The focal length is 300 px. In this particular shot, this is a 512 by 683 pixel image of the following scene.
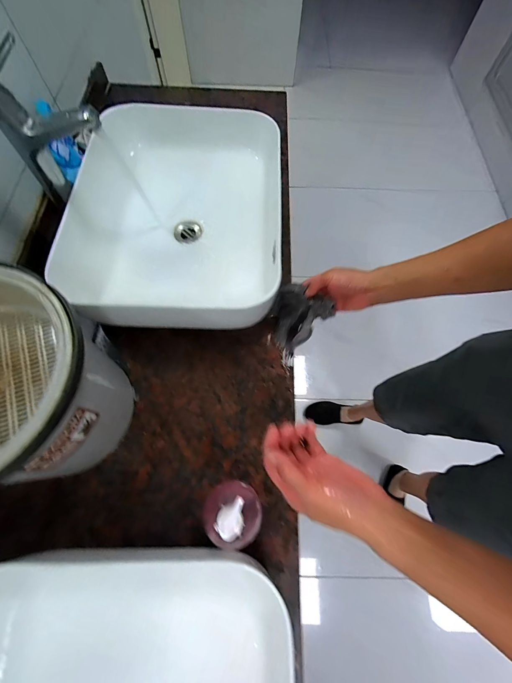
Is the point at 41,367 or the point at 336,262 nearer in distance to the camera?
the point at 41,367

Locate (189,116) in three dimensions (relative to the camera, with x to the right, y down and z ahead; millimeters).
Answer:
(-150, -509, 675)

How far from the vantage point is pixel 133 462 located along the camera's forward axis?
511mm

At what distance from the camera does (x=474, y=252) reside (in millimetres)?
377

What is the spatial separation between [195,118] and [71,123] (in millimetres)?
327

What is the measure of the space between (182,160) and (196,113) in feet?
0.327

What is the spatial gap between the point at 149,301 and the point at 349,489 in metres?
0.495

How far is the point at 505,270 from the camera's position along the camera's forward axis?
0.367m

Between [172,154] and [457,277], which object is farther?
[172,154]

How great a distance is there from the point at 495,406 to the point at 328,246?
5.745 feet

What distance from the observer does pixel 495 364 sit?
0.466m

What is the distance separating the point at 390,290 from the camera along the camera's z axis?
44.9 centimetres

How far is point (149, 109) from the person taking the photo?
0.657 meters

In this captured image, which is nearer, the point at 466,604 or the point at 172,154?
the point at 466,604

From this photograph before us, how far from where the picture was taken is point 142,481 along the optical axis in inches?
19.61

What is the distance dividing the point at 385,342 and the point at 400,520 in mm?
1121

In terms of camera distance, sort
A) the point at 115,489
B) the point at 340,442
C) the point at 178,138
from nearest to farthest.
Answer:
the point at 115,489, the point at 178,138, the point at 340,442

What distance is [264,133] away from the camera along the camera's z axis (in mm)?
675

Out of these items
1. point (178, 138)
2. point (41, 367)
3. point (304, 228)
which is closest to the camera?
point (41, 367)

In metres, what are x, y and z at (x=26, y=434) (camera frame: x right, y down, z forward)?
(-0.218, 0.088, 0.284)

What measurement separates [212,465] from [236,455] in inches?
1.74

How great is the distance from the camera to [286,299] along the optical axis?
1.841ft

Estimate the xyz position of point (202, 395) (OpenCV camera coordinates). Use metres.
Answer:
(-0.100, 0.101, 0.555)
